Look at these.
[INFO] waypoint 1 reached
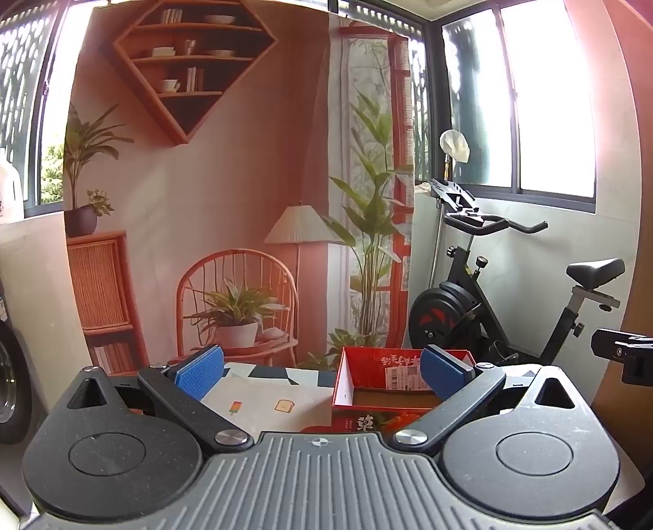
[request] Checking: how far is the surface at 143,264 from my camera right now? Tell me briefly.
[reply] 0.79 metres or so.
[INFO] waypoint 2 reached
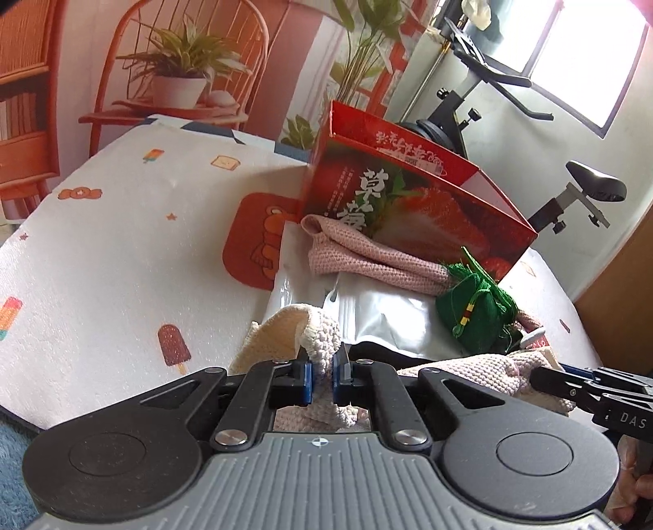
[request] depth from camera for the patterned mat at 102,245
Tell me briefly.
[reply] Depth: 0.24 metres.
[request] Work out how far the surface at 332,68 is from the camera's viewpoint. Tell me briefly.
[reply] It's about 0.75 metres away.
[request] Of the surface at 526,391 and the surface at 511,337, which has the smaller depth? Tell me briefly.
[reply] Closer: the surface at 526,391
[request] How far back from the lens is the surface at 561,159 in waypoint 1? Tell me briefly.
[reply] It's 1.07 metres away.
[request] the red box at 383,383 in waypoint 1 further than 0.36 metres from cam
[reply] Yes.
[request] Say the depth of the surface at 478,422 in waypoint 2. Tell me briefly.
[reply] I'd say 0.06 metres.
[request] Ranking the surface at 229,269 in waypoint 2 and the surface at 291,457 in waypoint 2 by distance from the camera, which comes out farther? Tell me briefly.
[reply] Probably the surface at 229,269 in waypoint 2.
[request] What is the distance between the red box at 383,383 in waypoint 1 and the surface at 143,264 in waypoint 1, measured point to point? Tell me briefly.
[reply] They're about 0.74 metres apart.
